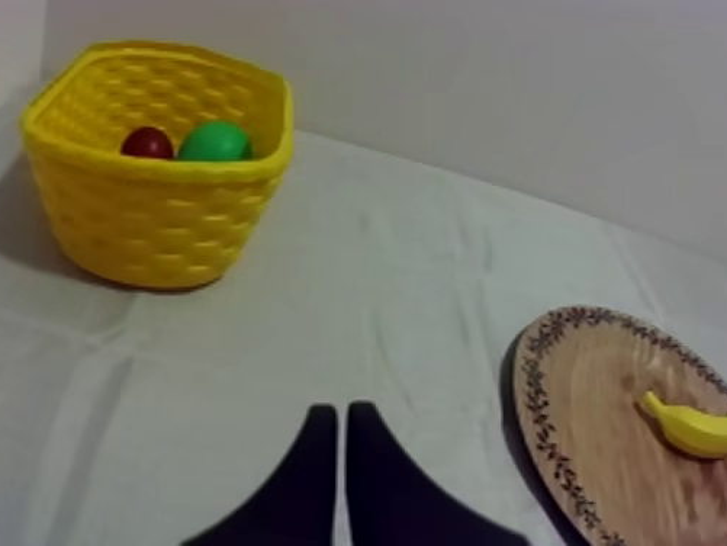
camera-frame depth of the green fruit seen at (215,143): 0.418 metres.
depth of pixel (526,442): 0.340 metres.
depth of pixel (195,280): 0.375 metres.
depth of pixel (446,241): 0.534 metres.
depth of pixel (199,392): 0.322 metres.
